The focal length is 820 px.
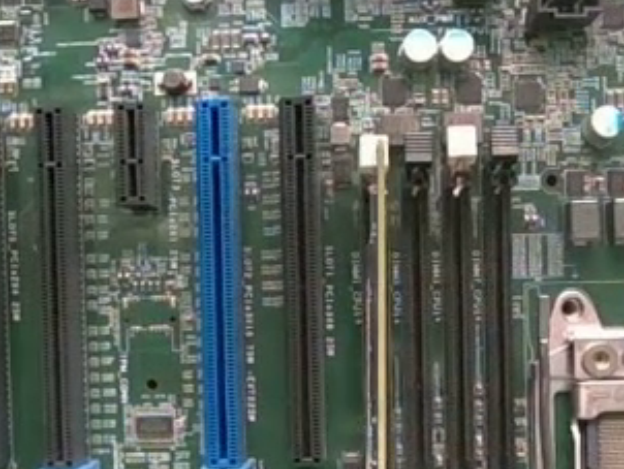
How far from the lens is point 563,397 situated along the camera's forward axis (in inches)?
7.84

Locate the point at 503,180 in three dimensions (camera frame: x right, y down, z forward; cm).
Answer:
(4.6, -1.3, 19.6)

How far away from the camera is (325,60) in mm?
212

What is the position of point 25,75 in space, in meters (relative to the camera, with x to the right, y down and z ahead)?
(-0.073, -0.040, 0.216)

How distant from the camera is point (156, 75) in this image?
214 mm

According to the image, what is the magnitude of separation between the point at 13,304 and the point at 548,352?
13.6 cm

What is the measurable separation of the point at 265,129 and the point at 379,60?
3.3 centimetres

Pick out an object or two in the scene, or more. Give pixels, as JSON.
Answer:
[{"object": "ram", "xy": [385, 393]}]

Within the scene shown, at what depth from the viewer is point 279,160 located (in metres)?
0.206

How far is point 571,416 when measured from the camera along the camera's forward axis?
19.8 cm

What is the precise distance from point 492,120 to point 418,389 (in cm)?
7.0

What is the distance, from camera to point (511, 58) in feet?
0.685

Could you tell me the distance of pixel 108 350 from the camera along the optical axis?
20.9cm

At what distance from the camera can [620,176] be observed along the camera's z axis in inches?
8.01

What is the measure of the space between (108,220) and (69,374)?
0.133 ft
